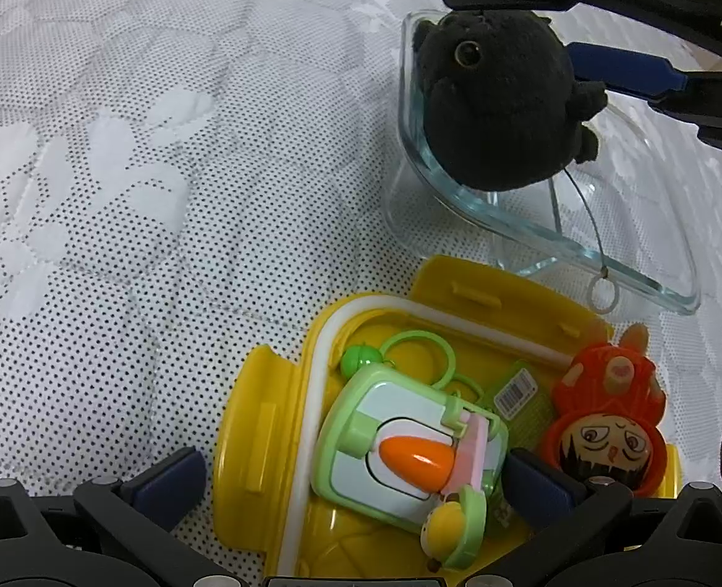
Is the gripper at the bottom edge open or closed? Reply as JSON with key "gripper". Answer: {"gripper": "open"}
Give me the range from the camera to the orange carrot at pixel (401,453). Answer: 12.6 centimetres
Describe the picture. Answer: Robot grippers are over a white dotted quilted cloth, with a round black plush toy at a clear container and a yellow lid holding a green and white carrot toy and a red hooded figure.
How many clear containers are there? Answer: There is one clear container.
